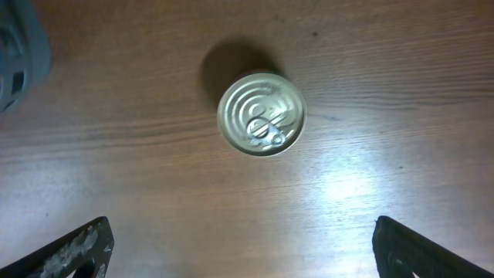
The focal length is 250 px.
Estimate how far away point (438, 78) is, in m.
0.235
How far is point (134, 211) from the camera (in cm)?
30.2
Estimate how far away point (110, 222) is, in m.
0.310
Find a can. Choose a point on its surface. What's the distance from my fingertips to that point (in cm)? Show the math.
Where the fingertips would meet: at (244, 230), depth ~ 9.5 cm
Can: at (262, 115), depth ~ 21.5 cm
Forward = object depth - fingertip depth = 21.5 - 9.5 = 12.0 cm
Right of the fingertips ~ 1.5 cm
Down from the fingertips ~ -5.4 cm
Distance = sqrt(forward**2 + right**2 + down**2) = sqrt(12.0**2 + 1.5**2 + (-5.4)**2) = 13.2 cm
